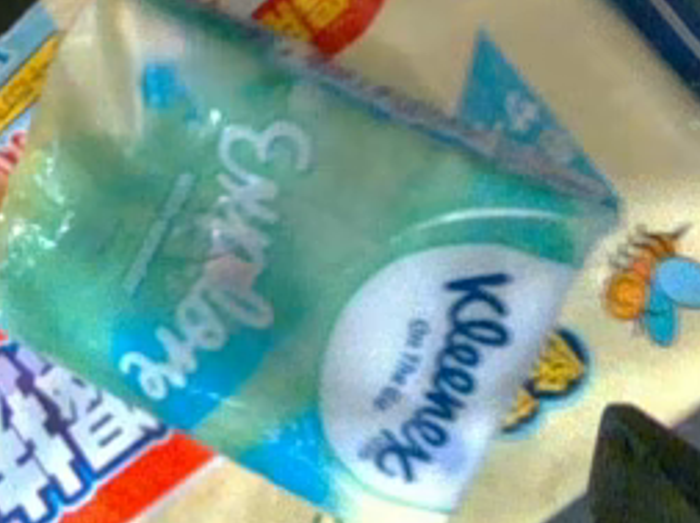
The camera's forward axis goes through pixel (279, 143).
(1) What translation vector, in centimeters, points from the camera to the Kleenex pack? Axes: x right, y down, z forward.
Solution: [0.3, 1.7, 11.1]
